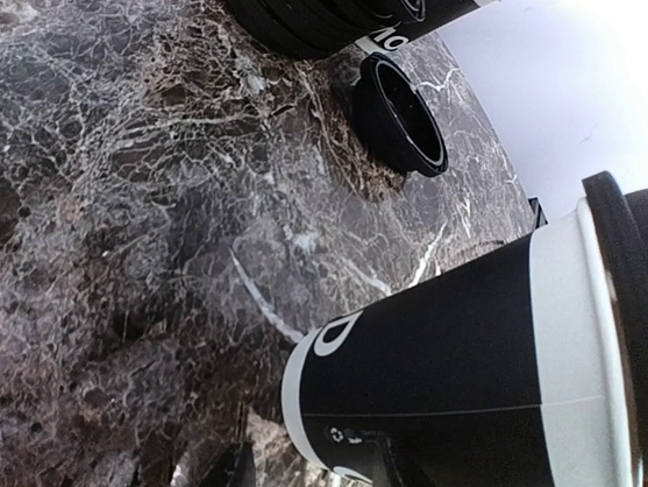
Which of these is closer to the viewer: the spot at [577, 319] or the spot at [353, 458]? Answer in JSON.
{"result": "spot at [577, 319]"}
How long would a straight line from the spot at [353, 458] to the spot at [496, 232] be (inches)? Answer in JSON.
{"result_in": 12.2}
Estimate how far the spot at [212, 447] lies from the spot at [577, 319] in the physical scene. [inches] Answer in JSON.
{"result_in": 4.2}
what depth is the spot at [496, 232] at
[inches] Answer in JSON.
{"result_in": 14.3}
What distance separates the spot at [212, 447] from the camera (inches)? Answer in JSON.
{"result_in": 4.4}
